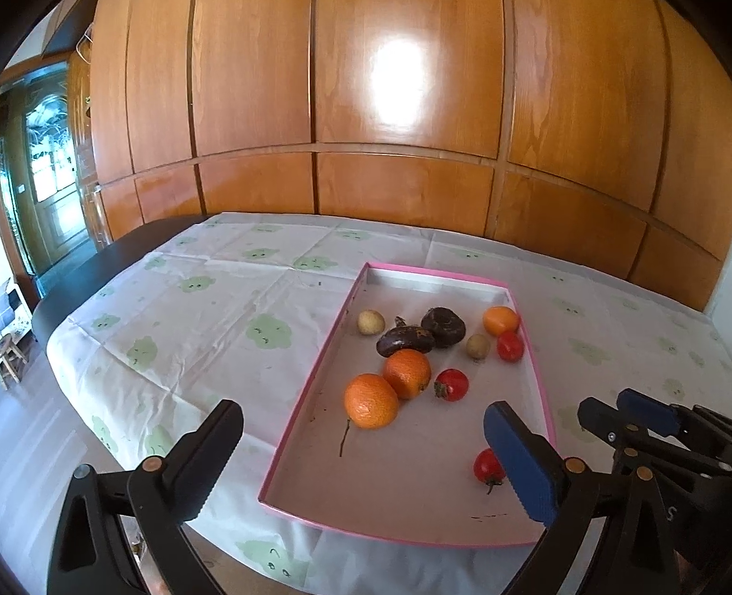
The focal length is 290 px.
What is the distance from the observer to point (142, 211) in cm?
82.7

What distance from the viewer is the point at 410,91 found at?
452mm

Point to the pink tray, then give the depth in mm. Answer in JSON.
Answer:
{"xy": [313, 379], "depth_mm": 222}

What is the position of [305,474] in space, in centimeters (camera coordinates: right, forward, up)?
(-4.2, 17.3, -12.3)

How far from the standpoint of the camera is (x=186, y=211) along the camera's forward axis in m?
0.769

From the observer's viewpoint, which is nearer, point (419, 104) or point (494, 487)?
point (494, 487)

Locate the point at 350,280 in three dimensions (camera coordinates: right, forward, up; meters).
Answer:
(-0.021, 0.394, 0.023)

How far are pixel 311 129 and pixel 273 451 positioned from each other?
1.984 feet

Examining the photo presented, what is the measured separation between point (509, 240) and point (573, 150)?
24.9cm

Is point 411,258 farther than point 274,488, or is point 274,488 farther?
point 411,258

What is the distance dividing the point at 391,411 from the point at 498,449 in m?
0.119

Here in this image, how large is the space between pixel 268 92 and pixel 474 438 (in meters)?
0.732

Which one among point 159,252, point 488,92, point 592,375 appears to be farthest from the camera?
point 159,252

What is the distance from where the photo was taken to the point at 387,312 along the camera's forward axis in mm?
331

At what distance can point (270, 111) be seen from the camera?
541mm

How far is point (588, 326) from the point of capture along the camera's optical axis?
1.093 ft

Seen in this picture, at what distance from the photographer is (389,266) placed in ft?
1.211

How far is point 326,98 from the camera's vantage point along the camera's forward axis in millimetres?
502
